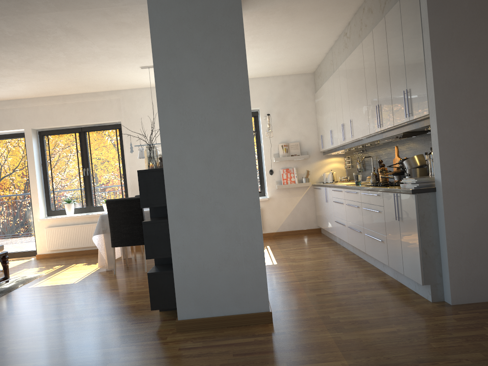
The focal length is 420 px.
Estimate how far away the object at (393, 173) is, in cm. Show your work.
Edge pixels: (387, 173), (400, 172)
Real size ≈ 13.9 cm
Size in the image = √((400 - 387)² + (173 - 172)²) = 13 px
Depth = focal length × real size / size in the image = 420 × 13.9 / 13 = 449.1 cm
